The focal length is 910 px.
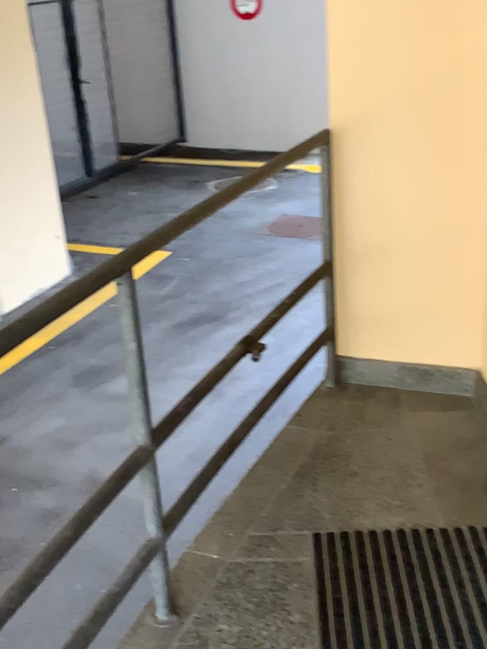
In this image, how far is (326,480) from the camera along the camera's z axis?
9.07 ft

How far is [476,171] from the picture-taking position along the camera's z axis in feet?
9.63

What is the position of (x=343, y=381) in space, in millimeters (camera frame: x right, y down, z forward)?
(368, 211, 3364)

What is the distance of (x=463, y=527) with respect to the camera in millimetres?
2489

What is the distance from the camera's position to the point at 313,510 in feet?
8.58

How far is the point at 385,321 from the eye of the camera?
3273 mm

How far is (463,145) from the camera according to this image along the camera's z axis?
115 inches

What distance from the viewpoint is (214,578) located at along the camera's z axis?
236 cm

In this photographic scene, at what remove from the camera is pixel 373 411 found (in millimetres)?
3176

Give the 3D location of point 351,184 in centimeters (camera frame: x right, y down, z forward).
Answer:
(37, -48, 310)

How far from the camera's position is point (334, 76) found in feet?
9.81
